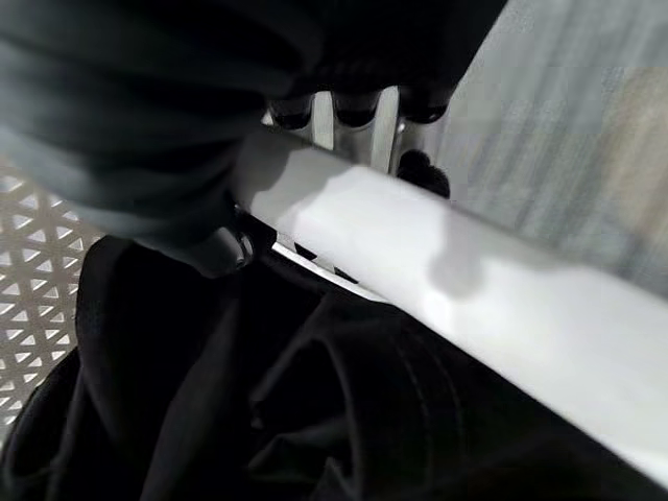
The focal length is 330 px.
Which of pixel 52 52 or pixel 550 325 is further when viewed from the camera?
pixel 550 325

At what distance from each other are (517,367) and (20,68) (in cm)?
9.6

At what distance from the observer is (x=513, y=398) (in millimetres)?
75

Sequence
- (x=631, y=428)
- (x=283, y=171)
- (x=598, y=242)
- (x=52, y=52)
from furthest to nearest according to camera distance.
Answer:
(x=598, y=242)
(x=283, y=171)
(x=631, y=428)
(x=52, y=52)

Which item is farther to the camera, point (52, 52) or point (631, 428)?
point (631, 428)

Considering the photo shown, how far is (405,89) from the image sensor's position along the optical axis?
0.086 meters

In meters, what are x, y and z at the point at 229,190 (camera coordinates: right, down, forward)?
(-0.023, -0.020, 0.087)

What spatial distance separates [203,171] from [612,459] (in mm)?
102

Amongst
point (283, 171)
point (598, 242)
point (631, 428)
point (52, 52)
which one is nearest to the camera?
point (52, 52)

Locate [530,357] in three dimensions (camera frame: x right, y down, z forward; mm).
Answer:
(44, 19, 68)

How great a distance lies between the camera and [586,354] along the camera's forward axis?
0.209 feet

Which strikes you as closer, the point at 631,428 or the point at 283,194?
the point at 631,428

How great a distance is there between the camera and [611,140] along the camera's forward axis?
612mm

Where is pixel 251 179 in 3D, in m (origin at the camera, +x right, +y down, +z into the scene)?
(-0.019, -0.025, 0.094)

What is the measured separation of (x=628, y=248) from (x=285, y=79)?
0.748 meters

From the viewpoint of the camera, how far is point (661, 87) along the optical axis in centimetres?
55.6

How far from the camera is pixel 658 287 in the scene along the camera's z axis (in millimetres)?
532

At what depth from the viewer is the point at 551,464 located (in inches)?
2.79

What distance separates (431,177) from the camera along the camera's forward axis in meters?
0.115

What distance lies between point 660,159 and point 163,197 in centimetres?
79.6

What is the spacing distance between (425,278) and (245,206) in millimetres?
55

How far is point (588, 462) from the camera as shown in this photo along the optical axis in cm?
6.7

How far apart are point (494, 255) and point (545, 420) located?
0.122ft
